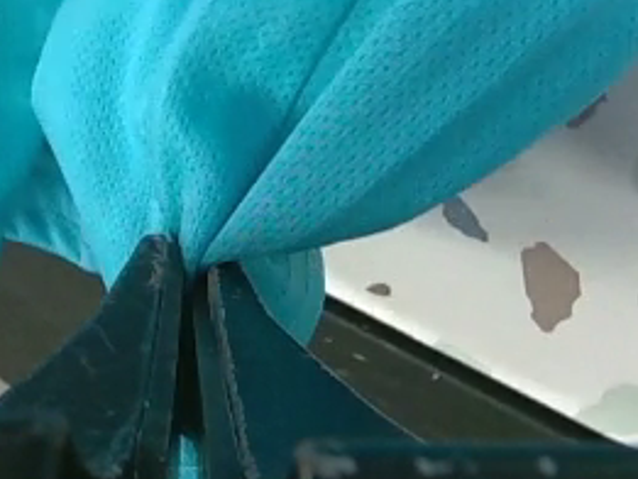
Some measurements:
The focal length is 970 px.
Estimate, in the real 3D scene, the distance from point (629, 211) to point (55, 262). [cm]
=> 17.9 cm
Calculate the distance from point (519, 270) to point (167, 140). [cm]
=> 10.1 cm
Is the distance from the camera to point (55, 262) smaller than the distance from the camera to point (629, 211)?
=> No
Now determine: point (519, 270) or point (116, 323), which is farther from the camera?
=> Point (519, 270)
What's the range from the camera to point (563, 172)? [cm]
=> 18.7 cm
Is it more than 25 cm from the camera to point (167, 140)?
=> No
